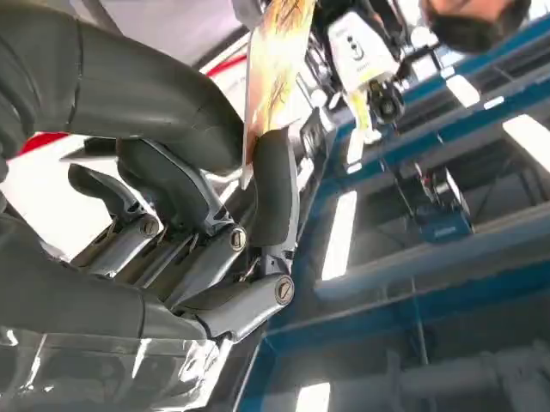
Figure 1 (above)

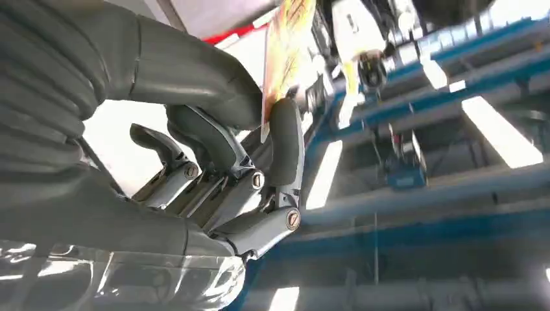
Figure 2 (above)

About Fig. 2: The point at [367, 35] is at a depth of 176 cm.
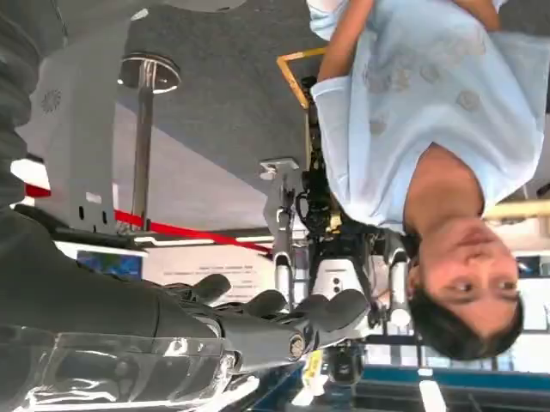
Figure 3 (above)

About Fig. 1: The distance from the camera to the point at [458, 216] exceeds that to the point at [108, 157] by 86 cm.
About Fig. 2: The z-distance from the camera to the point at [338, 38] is 180 cm.
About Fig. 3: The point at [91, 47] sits 137 cm from the camera.
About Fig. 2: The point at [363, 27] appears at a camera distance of 174 cm.
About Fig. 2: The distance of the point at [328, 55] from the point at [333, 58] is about 4 cm.
